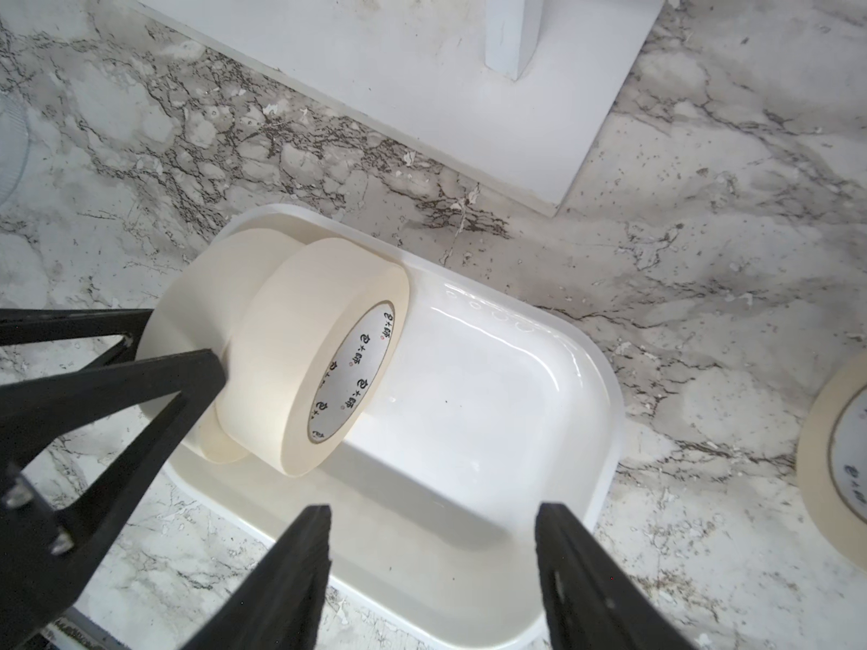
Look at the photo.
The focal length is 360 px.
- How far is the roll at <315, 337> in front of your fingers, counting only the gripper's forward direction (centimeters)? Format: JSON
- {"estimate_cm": 6.6}
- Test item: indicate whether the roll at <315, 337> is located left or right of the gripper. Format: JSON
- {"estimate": "left"}
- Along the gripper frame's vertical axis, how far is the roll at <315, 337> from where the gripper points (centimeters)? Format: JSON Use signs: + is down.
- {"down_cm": -1.8}
